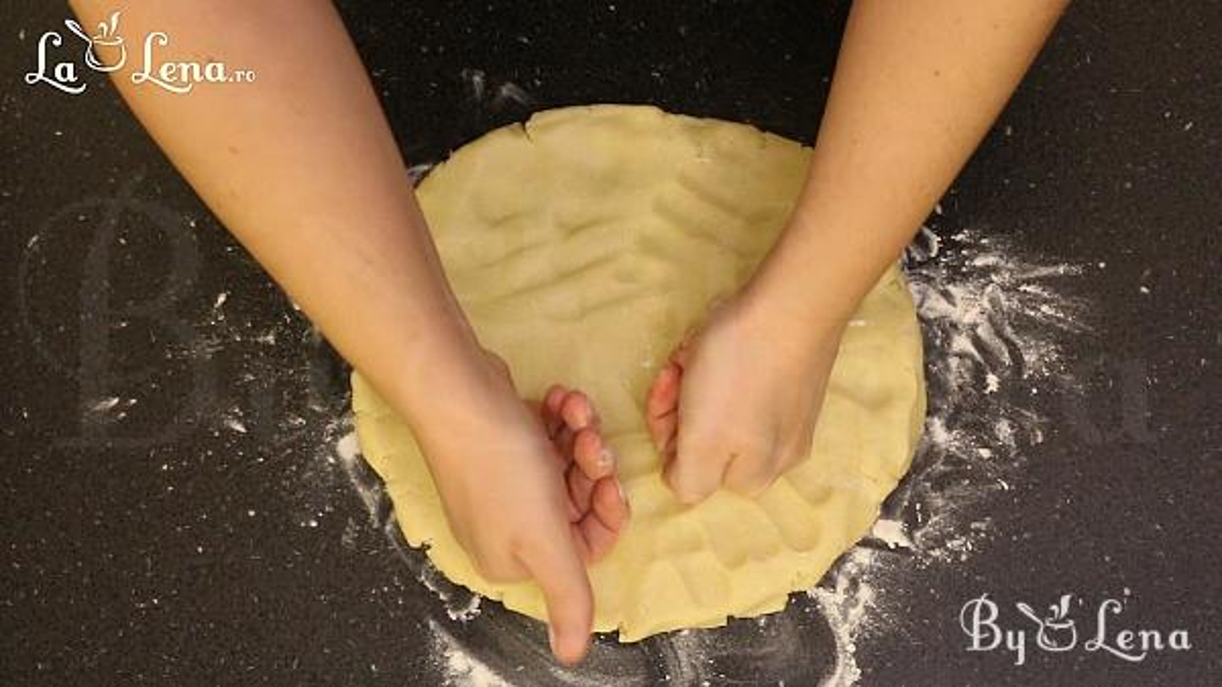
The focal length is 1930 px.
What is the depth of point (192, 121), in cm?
80.2
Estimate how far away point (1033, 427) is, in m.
0.97
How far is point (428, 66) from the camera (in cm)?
103.9
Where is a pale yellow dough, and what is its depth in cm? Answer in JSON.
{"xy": [614, 314], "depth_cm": 95.7}
